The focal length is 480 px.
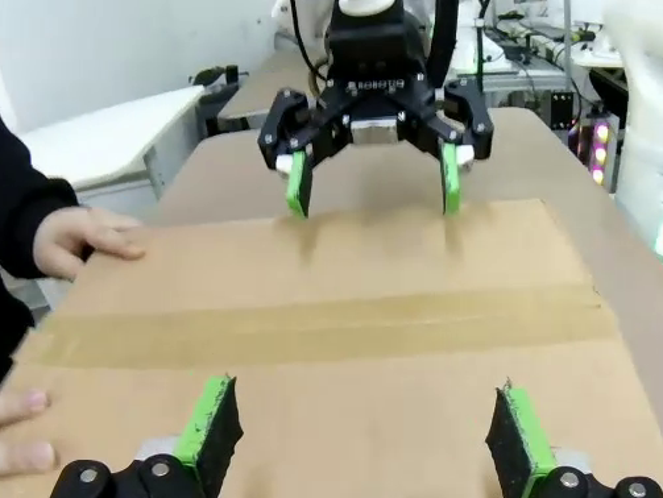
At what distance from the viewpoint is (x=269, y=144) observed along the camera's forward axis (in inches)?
11.78

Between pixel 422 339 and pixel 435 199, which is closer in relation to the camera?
pixel 422 339

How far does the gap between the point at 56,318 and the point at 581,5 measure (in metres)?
1.83

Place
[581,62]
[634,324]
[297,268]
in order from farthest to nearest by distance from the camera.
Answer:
[581,62]
[634,324]
[297,268]

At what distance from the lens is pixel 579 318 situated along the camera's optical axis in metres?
0.22

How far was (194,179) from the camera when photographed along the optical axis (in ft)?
2.32

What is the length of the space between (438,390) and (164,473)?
0.13m

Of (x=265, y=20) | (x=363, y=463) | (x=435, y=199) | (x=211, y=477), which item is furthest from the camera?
(x=265, y=20)

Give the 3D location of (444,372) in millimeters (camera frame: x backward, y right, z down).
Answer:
(-206, 51, 55)

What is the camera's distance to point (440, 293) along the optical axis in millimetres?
250

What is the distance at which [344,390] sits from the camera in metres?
0.21

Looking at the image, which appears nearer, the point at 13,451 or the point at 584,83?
the point at 13,451

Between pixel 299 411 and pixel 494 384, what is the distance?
86 millimetres

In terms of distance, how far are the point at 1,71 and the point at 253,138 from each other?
3.890 ft

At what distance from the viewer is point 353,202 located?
1.859 feet

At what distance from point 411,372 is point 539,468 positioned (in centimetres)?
11.5

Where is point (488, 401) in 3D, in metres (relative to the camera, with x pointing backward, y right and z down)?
(-0.188, 0.066, 0.064)

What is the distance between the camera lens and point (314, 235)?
0.32m

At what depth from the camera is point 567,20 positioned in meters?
1.36

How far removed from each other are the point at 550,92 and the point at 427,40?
139.2cm

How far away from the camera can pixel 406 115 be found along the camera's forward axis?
0.29 metres

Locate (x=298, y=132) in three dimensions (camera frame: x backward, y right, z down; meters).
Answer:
(-0.304, -0.021, -0.076)

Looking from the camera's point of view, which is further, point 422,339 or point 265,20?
point 265,20
